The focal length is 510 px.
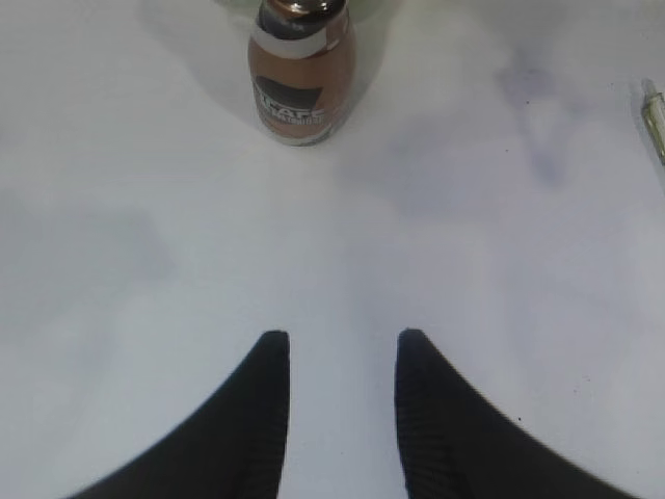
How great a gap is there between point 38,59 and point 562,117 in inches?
13.91

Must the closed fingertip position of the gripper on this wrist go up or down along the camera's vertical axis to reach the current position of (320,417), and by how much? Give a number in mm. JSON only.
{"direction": "down", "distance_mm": 82}

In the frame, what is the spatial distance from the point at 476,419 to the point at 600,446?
0.305m

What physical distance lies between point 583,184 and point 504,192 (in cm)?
5.5

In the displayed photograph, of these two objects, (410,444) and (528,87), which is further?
(528,87)

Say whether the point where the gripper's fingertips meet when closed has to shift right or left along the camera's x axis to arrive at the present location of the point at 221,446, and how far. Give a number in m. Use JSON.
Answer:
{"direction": "left", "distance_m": 0.018}

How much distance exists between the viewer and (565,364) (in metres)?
0.332

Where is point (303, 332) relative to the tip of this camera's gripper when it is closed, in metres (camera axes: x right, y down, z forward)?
(-0.021, 0.031, 0.203)

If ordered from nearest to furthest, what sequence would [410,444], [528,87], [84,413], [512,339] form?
[410,444]
[84,413]
[512,339]
[528,87]

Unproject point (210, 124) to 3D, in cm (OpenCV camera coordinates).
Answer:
(-8.1, -7.2, 33.9)

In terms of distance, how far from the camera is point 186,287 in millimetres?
323

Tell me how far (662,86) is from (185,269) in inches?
13.92

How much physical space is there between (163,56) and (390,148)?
0.535 ft

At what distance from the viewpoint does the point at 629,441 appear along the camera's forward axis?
0.328 m

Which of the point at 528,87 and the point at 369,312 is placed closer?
the point at 369,312

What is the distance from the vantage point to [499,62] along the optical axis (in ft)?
1.181

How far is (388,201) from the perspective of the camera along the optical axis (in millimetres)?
340

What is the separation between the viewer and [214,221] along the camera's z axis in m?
0.330

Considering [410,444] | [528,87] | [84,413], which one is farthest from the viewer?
[528,87]

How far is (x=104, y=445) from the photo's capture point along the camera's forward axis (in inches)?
12.05

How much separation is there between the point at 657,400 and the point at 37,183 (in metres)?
0.420

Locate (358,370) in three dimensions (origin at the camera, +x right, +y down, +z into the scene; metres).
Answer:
(0.016, 0.087, 0.322)

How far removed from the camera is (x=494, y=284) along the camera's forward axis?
13.25 inches

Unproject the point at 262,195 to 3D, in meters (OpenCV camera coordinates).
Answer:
(-0.047, -0.024, 0.334)

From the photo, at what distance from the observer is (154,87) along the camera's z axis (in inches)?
13.38

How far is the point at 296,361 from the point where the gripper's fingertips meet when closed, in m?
0.208

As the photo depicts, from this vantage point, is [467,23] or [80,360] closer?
[80,360]
